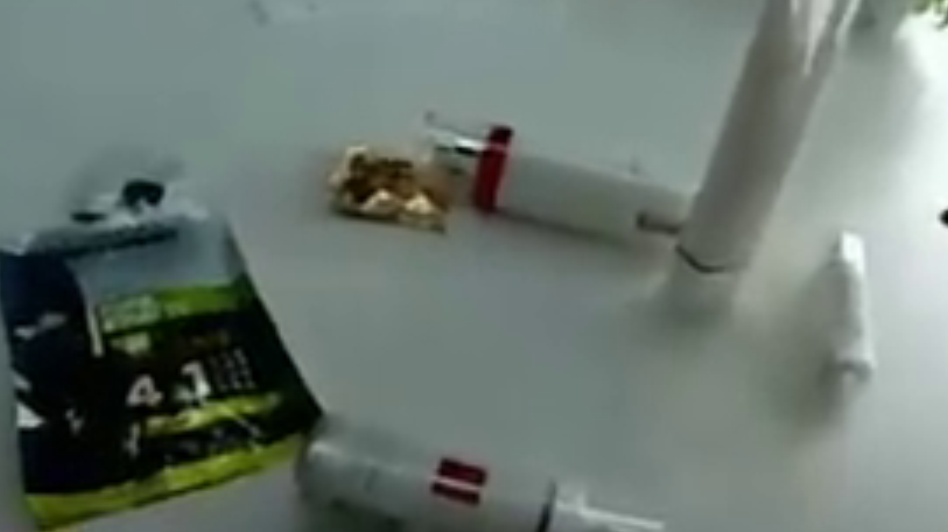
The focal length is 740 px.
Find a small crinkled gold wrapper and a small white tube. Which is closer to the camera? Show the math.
Small crinkled gold wrapper: pixel (376, 183), depth: about 39.6 cm
Small white tube: pixel (809, 1), depth: about 27.7 cm
Compare the depths: 27.7 < 39.6
Closer: small white tube
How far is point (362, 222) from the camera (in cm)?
37.4
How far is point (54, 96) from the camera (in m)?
0.408
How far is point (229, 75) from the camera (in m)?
0.473
